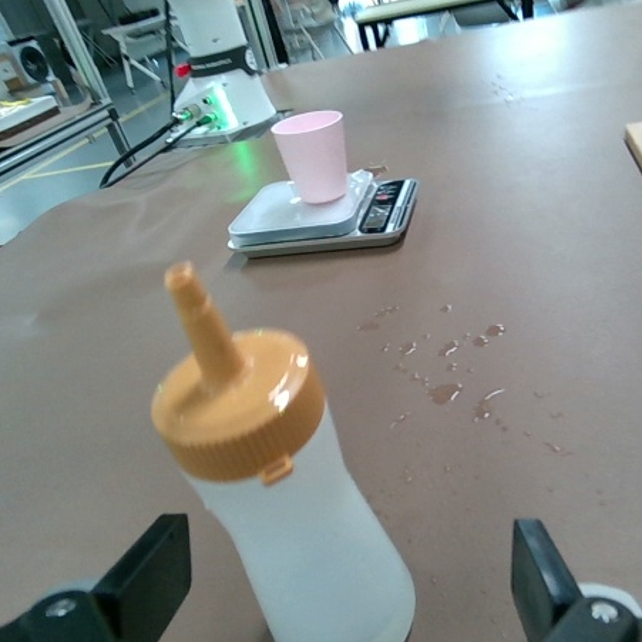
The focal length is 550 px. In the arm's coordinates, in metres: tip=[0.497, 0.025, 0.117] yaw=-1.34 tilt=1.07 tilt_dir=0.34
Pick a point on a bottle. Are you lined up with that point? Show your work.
Bottle: pixel (241, 417)
Where the gripper would land if lowered straight down: below the picture
Gap right in the picture ≈ -0.025 m
Gap up in the picture ≈ 0.015 m
Picture right, in the arm's axes = (cos(yaw), sin(yaw)) = (cos(-1.34), sin(-1.34)) = (0.229, -0.973)
Picture up, in the arm's axes = (-sin(yaw), cos(yaw)) = (0.973, 0.229)
Move = gap right × picture right + gap up × picture up = -0.025 × (0.229, -0.973) + 0.015 × (0.973, 0.229) = (0.009, 0.028) m
Goal = tip + move = (0.497, 0.025) + (0.009, 0.028) = (0.506, 0.053) m
Distance to move = √(0.009² + 0.028²) = 0.029 m
Lined up (within 0.02 m)? 0.029 ≥ 0.02, so no
